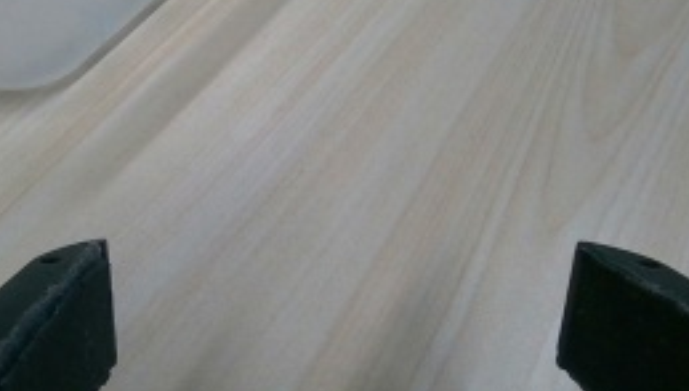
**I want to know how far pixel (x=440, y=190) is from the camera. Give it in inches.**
6.5

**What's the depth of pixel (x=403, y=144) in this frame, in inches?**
6.8

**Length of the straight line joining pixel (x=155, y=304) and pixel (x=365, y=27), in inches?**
4.5

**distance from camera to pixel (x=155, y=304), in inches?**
5.2

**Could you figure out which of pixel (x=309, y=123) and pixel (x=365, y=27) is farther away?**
pixel (x=365, y=27)

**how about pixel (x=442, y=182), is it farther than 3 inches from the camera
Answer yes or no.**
yes

